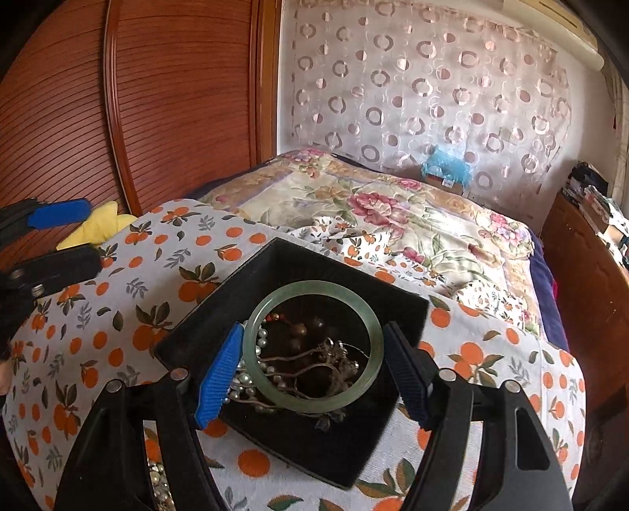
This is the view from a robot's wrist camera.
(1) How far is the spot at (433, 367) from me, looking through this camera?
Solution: 7.7 centimetres
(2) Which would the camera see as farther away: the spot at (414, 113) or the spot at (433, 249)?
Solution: the spot at (414, 113)
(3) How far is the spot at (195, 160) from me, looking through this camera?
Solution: 85.5 centimetres
